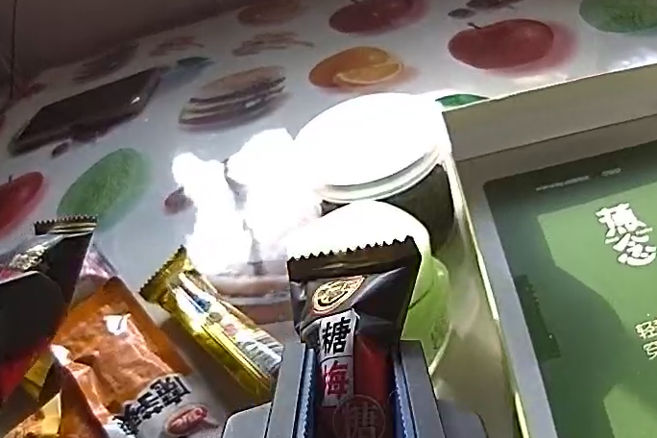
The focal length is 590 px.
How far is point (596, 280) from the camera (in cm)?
24.1
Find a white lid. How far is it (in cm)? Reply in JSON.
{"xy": [371, 144], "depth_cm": 26.6}
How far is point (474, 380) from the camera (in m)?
0.227
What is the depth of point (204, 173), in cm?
40.1
